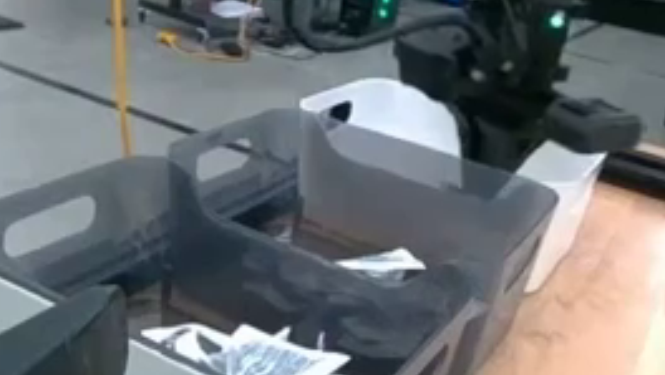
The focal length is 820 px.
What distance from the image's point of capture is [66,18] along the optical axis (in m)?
3.56

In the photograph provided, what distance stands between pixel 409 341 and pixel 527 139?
6.88 inches

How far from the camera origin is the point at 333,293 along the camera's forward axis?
1.272 feet

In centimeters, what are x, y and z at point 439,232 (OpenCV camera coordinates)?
(6.5, 2.8, 50.2)

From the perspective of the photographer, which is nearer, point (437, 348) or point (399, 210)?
point (437, 348)

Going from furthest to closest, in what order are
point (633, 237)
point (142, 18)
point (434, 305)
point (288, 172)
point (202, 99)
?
point (142, 18) > point (202, 99) > point (633, 237) > point (288, 172) > point (434, 305)

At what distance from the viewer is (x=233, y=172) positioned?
499mm

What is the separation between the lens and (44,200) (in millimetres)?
370

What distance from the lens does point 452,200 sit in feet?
1.62

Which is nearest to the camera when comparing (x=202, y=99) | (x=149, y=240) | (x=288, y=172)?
(x=149, y=240)

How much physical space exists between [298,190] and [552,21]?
0.20 metres

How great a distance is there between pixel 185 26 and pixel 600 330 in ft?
10.64

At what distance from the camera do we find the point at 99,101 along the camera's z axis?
269.1cm

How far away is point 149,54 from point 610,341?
2.98 m

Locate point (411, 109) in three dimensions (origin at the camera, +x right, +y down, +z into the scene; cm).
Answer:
(5.7, -5.7, 59.1)

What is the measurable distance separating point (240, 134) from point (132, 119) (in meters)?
2.16

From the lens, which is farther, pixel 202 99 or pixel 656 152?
pixel 202 99

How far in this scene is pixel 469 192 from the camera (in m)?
0.49

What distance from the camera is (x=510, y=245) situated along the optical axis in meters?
0.39

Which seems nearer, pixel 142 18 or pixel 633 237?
pixel 633 237

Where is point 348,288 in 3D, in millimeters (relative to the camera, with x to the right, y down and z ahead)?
(8, 47, 383)

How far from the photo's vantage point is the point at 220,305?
423 millimetres

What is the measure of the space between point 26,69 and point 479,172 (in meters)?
2.69
